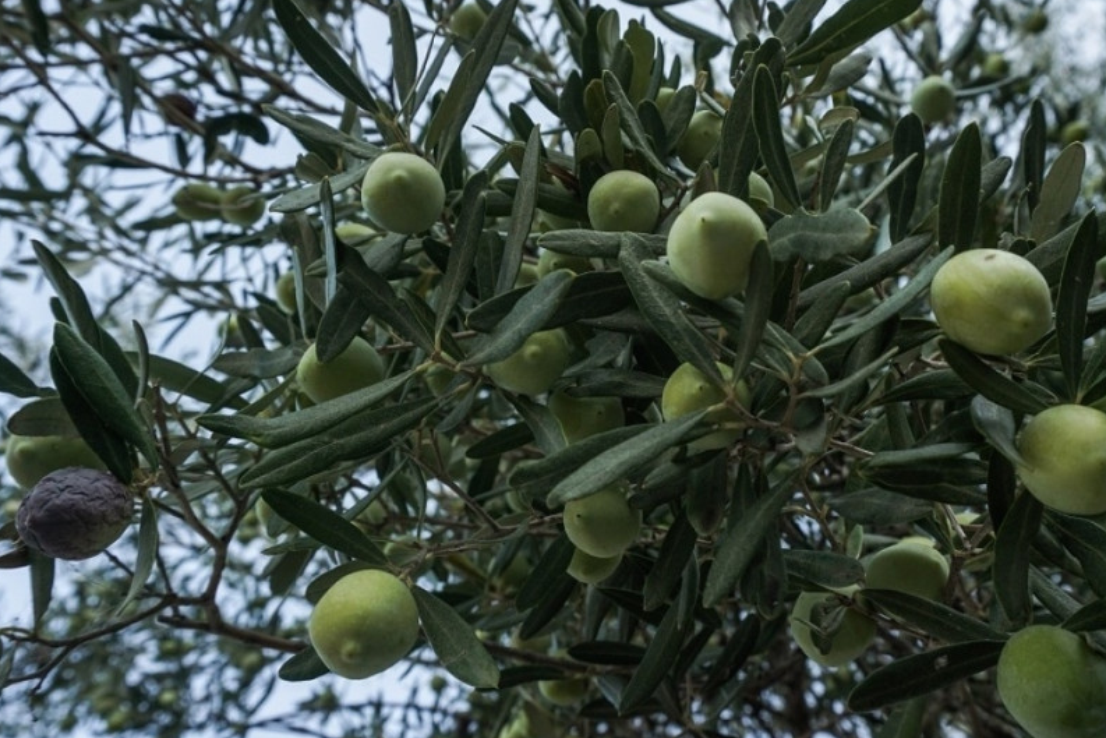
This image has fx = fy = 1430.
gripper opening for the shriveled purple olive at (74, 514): 0.7 inches
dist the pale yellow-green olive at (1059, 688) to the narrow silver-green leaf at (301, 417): 5.3 inches
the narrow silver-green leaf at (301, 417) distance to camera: 9.7 inches
